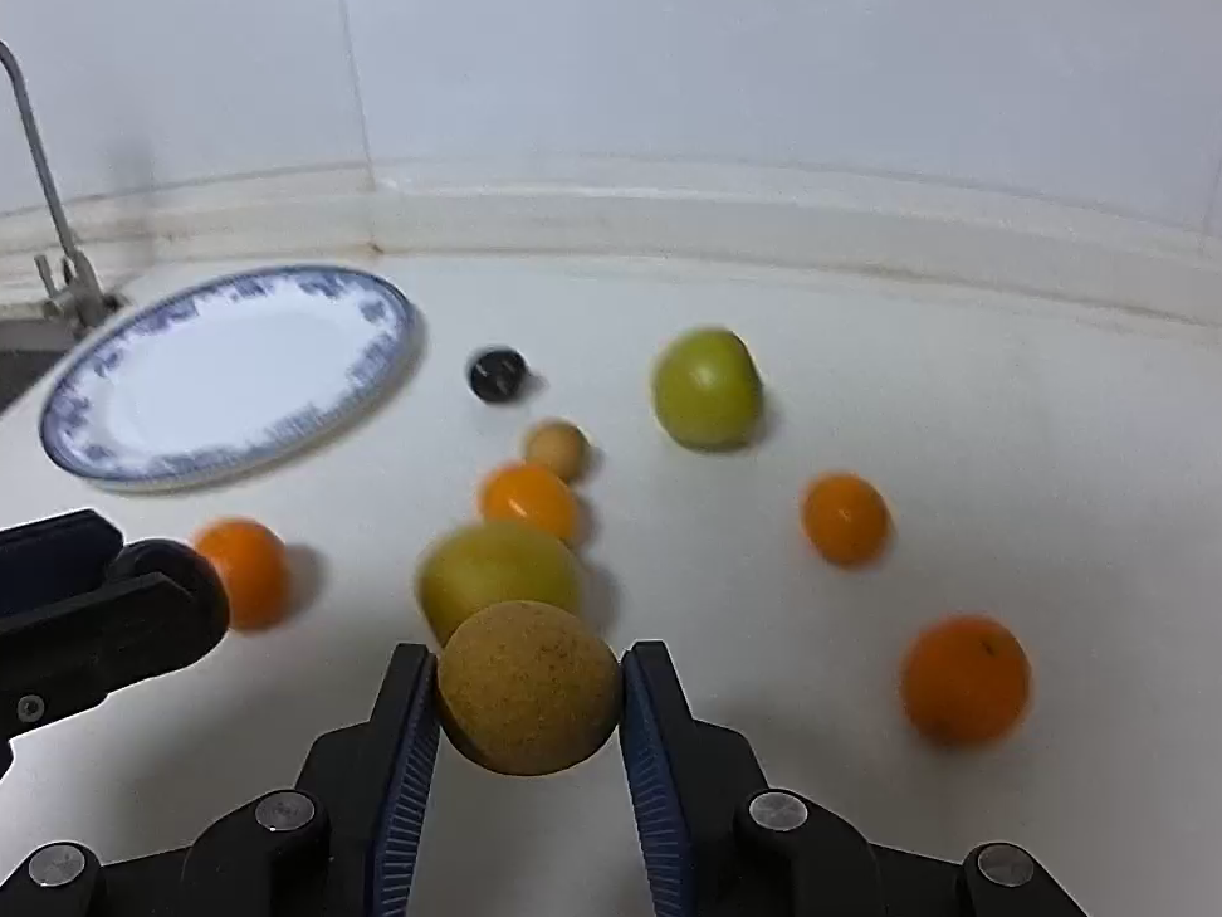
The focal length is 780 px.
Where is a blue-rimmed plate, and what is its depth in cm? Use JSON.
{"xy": [235, 375], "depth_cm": 41.2}
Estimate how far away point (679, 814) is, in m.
0.08
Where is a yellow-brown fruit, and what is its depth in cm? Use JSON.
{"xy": [531, 706], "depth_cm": 11.2}
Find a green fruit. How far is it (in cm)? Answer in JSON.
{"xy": [707, 388], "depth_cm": 30.4}
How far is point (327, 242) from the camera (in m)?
0.54
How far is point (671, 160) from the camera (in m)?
0.46
